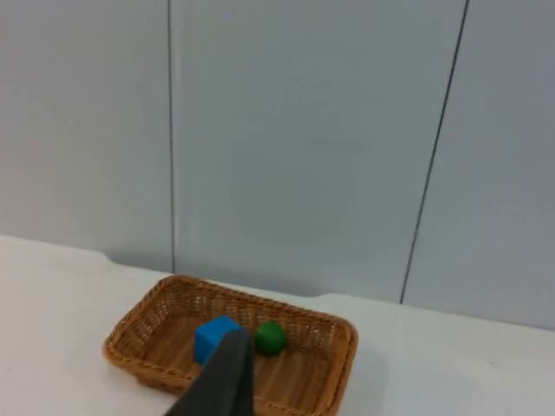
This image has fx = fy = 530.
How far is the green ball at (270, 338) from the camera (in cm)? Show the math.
True size ≈ 4.5 cm
Edges: (270, 321), (270, 355)
Size in pixels = 355 − 321 = 34 px
Distance from the camera = focal length × true size / size in pixels = 530 × 4.5 / 34 = 70.1 cm
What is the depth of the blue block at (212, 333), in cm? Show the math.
True size ≈ 6.0 cm
Edges: (194, 351), (229, 319)
Size in pixels = √((229 − 194)² + (351 − 319)²) = 47 px
Distance from the camera = focal length × true size / size in pixels = 530 × 6.0 / 47 = 67.7 cm
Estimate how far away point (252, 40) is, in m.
0.750
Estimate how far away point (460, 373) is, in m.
0.752
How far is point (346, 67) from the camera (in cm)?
74.2
